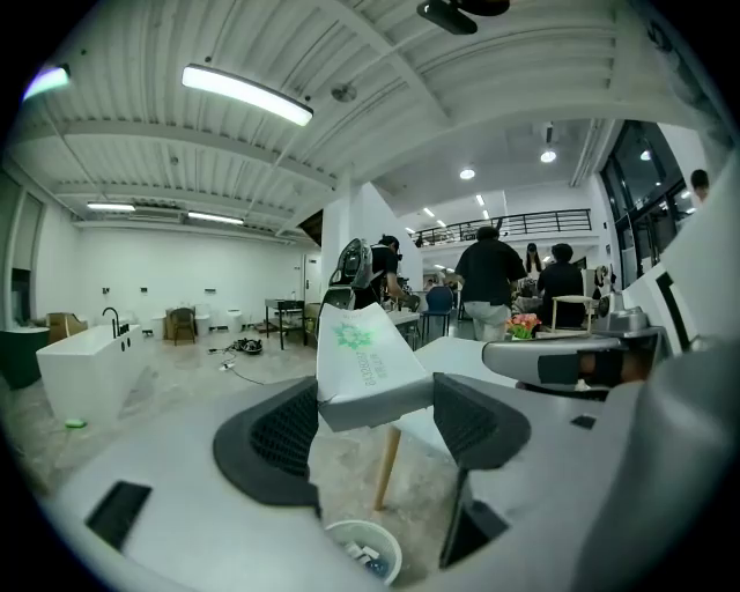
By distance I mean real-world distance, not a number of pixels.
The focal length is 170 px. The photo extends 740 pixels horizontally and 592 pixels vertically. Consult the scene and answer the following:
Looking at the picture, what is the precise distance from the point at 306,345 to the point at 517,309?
3368 mm

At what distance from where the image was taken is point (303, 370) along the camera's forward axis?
6.601ft

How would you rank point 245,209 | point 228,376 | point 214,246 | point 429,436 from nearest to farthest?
point 429,436
point 228,376
point 245,209
point 214,246

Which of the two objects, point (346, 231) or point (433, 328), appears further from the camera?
point (433, 328)

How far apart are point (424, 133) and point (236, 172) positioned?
9.009ft

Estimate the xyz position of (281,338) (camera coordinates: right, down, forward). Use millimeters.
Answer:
(-1569, 806, 2717)

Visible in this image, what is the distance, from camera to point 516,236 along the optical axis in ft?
16.760

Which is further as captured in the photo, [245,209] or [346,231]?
[245,209]

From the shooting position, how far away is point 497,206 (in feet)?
18.798

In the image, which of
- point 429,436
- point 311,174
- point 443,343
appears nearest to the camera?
point 429,436

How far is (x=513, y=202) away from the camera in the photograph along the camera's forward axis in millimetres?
5138

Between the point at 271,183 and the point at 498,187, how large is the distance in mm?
7449

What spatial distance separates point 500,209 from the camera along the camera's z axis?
569.2 cm

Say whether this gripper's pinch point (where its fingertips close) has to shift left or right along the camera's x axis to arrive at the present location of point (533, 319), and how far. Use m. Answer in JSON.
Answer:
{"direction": "right", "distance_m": 0.702}

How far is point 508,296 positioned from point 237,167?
357.6 centimetres

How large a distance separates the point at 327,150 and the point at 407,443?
3.138 m

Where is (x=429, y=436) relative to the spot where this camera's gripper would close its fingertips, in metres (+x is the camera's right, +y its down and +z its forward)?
(0.110, 0.256, 0.187)

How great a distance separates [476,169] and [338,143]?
6.380 m

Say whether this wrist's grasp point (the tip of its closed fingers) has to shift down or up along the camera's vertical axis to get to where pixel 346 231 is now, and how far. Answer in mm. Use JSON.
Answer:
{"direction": "up", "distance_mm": 849}

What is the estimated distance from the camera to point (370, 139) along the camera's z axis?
172.9 centimetres

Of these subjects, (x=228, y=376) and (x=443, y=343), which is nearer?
(x=443, y=343)

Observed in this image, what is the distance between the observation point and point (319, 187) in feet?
8.838

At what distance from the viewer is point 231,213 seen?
3.065 meters

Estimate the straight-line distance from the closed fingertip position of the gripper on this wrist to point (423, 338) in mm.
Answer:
2645

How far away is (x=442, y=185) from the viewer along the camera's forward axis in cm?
637.5

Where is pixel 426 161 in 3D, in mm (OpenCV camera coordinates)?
(1849, -4595, 5200)

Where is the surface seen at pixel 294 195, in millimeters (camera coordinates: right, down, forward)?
(-1530, -1835, 2951)
